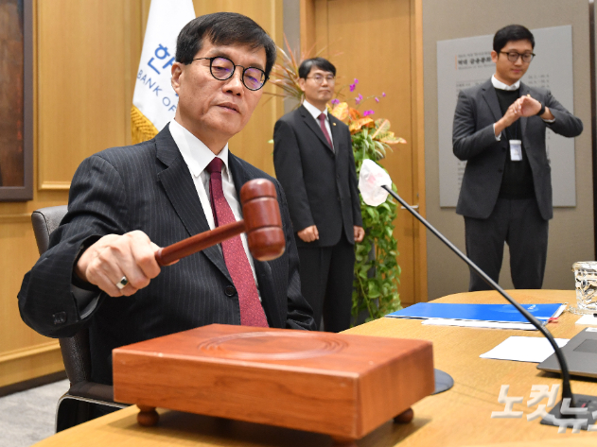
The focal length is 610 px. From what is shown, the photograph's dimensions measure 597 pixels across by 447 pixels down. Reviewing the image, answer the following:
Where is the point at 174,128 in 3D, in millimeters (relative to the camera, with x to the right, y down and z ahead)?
(-270, -208, 1322)

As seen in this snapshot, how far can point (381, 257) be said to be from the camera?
13.4 ft

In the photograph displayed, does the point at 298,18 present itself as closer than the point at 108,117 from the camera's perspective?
No

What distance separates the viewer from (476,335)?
120 centimetres

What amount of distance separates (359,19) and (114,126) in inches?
87.7

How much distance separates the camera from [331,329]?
3.70 metres

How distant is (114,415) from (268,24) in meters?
4.64

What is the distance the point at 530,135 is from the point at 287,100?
2485mm

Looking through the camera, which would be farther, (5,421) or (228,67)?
(5,421)

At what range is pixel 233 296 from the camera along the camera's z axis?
1.11 m

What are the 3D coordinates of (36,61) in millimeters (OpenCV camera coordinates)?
(-1456, -899, 3379)

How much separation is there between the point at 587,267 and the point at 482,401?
0.83 m

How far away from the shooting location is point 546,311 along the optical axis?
55.4 inches

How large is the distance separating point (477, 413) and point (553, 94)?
401 cm

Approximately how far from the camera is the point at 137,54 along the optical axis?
4061mm

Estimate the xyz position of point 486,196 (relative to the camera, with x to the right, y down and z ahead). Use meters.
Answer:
(0.96, -0.14, 3.08)

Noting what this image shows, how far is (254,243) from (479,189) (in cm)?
269

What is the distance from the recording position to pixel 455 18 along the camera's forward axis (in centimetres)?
452

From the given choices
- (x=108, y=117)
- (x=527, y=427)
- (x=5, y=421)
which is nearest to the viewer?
(x=527, y=427)

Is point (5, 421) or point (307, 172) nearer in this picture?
point (5, 421)

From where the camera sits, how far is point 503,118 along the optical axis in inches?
115

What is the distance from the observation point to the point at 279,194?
150 cm

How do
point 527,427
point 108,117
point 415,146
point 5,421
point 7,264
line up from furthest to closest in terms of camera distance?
point 415,146 > point 108,117 > point 7,264 > point 5,421 > point 527,427
